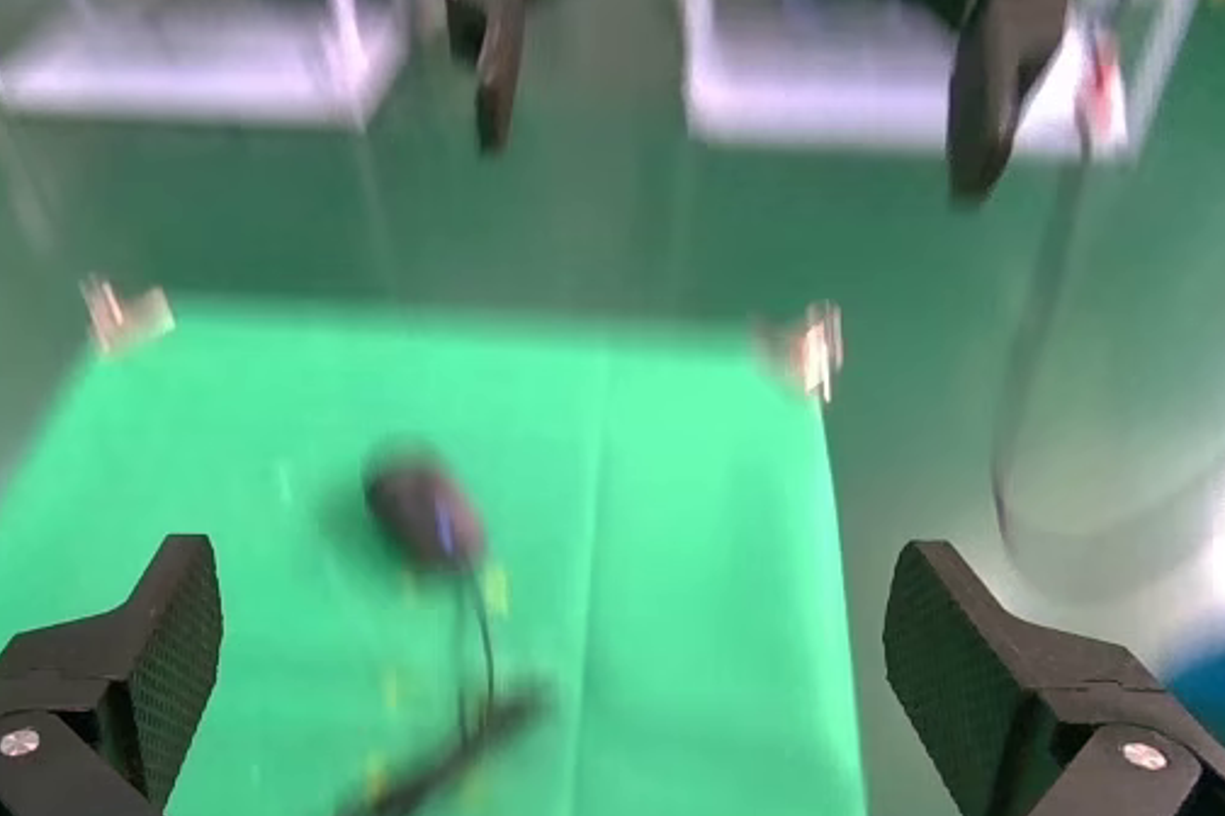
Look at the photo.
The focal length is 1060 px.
> The black mouse: how wide in centimetres? Answer in JSON.
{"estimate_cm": 5.5}
> The black mouse — depth in centimetres? Answer in JSON.
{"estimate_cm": 66.2}
